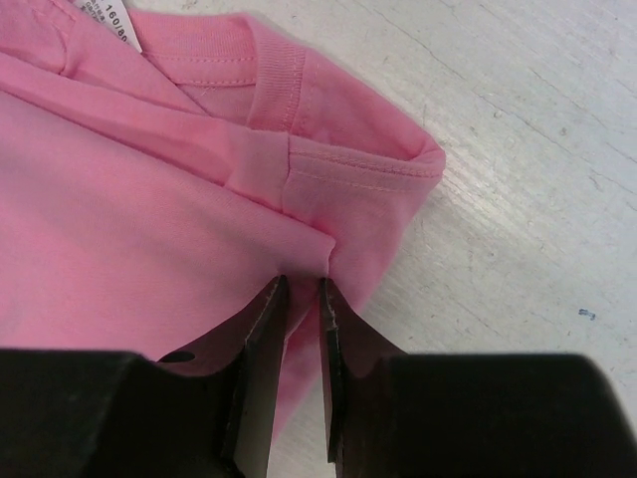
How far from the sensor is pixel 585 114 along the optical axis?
0.456 ft

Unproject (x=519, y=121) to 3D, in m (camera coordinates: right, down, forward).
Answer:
(0.074, -0.045, 0.142)

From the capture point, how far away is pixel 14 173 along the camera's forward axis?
0.499 ft

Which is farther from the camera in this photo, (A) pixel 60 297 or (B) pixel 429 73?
(A) pixel 60 297

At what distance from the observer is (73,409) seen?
0.031m

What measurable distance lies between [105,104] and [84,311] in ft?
0.284

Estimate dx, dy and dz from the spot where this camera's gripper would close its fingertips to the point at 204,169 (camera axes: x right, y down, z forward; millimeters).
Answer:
(-38, -46, 1)

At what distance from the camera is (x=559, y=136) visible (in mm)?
142

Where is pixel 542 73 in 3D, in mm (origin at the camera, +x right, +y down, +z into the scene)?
(80, -61, 138)

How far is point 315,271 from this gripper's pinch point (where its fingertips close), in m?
0.008

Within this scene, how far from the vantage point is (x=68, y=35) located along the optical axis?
14.6 centimetres

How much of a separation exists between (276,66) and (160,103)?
0.047m

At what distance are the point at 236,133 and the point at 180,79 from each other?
0.032 m

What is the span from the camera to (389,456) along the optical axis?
0.107 feet

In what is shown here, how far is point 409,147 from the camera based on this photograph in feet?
0.475

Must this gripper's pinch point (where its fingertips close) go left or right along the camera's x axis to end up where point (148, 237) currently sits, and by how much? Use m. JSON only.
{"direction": "left", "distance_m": 0.061}

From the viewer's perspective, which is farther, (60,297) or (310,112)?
(60,297)

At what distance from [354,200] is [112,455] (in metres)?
0.124

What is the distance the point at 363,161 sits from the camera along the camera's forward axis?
0.141 metres

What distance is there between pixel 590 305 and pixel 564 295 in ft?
0.036

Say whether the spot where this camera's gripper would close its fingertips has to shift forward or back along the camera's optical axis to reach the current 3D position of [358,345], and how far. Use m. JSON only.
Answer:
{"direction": "back", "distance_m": 0.064}

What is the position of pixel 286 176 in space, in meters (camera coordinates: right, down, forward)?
(-0.012, -0.025, 0.144)

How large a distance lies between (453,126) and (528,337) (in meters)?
0.090

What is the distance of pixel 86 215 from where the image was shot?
15.3 cm
